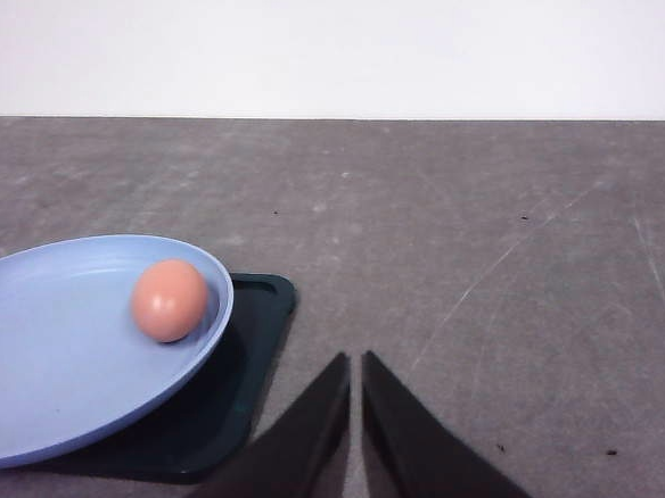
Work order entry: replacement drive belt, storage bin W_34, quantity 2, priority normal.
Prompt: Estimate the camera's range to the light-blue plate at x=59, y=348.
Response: 31.8 cm

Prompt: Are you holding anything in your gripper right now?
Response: No, the gripper doesn't appear to be holding or touching anything.

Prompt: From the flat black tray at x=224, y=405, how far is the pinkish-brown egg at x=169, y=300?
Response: 6.7 cm

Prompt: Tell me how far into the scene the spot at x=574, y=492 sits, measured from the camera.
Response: 22.9 cm

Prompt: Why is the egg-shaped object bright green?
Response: It isn't green; it's pinkish-orange.

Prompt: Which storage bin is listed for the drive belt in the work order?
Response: Bin W_34.

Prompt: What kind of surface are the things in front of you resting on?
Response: They are on a flat, grey-brown surface with some scratches and marks.

